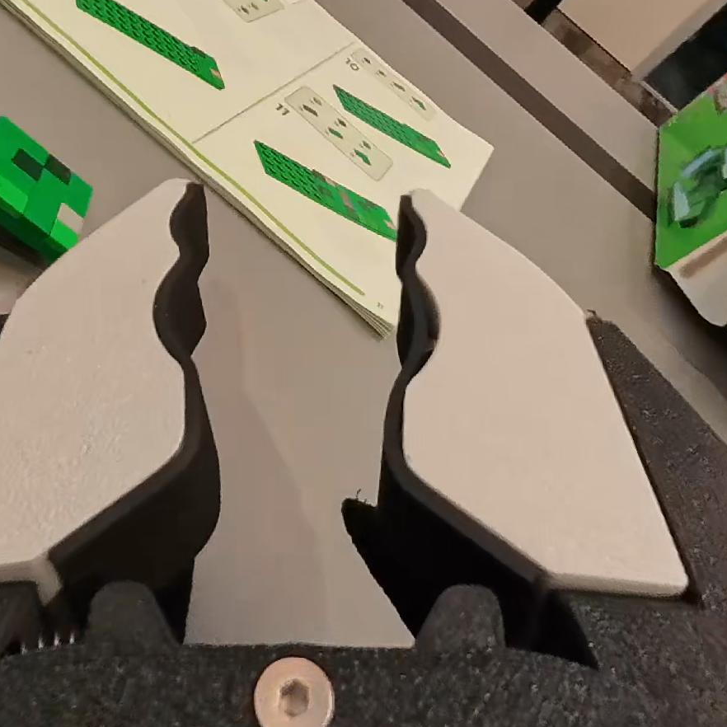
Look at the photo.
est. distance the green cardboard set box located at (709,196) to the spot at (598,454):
15.2 inches
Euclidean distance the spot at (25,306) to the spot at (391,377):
5.9 inches
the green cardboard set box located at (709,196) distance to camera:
15.8 inches
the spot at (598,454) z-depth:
3.1 inches
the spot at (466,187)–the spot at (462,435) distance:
10.3 inches
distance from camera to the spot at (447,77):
15.4 inches
